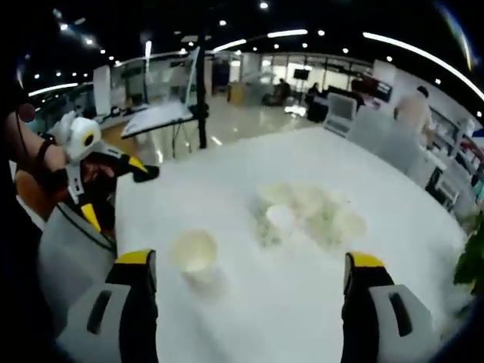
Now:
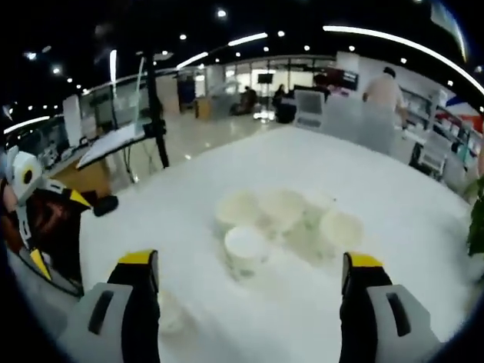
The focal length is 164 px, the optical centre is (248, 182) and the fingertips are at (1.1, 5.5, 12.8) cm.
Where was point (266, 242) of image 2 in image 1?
[295, 219]
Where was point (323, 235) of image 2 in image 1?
[335, 226]
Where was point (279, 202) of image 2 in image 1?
[306, 194]
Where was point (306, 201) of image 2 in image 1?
[326, 197]
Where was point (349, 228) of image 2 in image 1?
[357, 225]
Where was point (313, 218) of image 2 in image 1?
[330, 211]
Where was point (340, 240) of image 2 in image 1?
[348, 231]
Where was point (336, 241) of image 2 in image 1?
[345, 232]
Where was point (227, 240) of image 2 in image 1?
[268, 214]
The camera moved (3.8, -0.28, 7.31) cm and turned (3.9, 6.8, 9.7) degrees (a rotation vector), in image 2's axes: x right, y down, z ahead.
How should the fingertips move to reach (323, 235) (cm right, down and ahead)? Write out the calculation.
Same point in image 1: (335, 226)
Lens distortion: too large to triangulate
Depth ≈ 20.0 cm
Right of the camera ≈ 10.2 cm
Down from the camera ≈ 7.4 cm
From the fingertips = (right, down, depth) − fingertips = (10.2, 7.4, 20.0) − (1.1, 5.5, 12.8) = (9.1, 1.9, 7.2) cm
Would the fingertips close on that exact spot? no
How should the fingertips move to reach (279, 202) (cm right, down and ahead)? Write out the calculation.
Same point in image 1: (306, 194)
Lens distortion: small
Corrected for the turn = (306, 194) rotated by (-3.9, -6.8, -9.7) degrees = (287, 197)
Disparity in x = 287 − 279 = 8 px, too small to triangulate
Depth ≈ 25.8 cm
Right of the camera ≈ 4.9 cm
Down from the camera ≈ 3.3 cm
From the fingertips = (right, down, depth) − fingertips = (4.9, 3.3, 25.8) − (1.1, 5.5, 12.8) = (3.8, -2.2, 13.0) cm
Would the fingertips close on that exact spot? no
